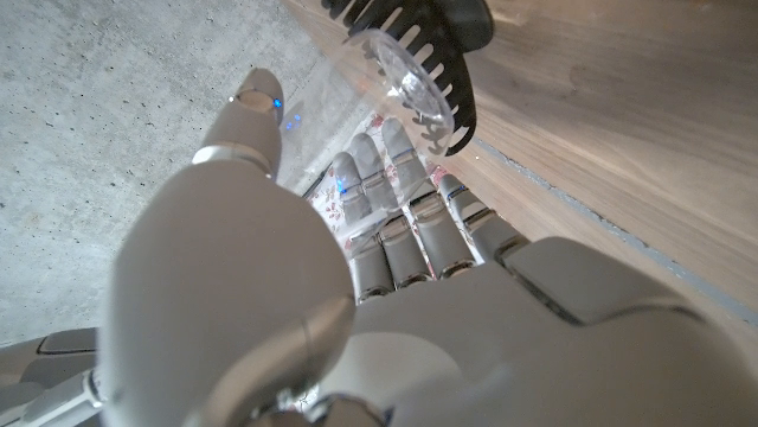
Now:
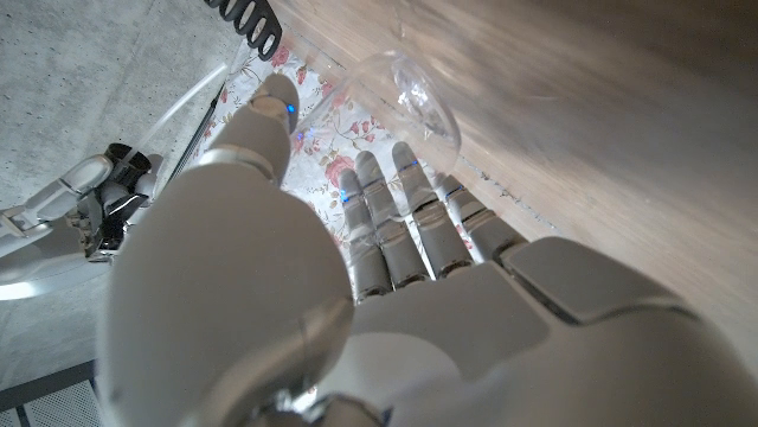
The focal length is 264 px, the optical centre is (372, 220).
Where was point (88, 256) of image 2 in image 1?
hidden
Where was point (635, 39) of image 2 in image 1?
out of view
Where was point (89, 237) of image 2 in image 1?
hidden
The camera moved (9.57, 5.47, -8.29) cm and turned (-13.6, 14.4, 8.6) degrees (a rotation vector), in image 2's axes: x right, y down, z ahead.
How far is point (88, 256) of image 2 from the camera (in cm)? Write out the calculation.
In image 1: hidden, so can't triangulate
Depth ≈ 25.2 cm
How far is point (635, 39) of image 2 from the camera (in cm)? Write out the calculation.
In image 1: out of view, so can't triangulate
Depth ≈ 5.2 cm
